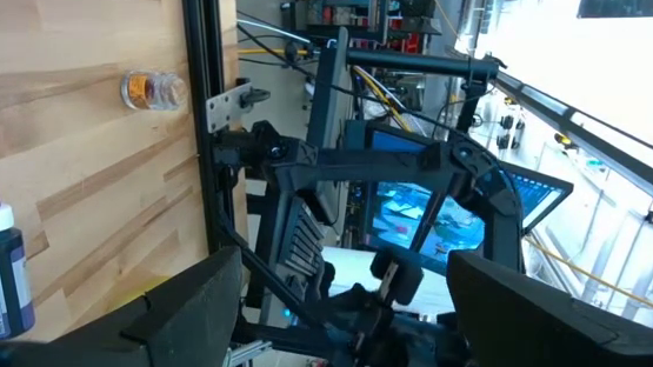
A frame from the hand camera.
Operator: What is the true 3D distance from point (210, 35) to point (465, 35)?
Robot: 464.4 cm
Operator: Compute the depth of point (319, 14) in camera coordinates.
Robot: 362.8 cm
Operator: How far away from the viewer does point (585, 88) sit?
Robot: 317.3 cm
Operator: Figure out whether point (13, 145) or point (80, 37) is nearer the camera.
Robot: point (13, 145)
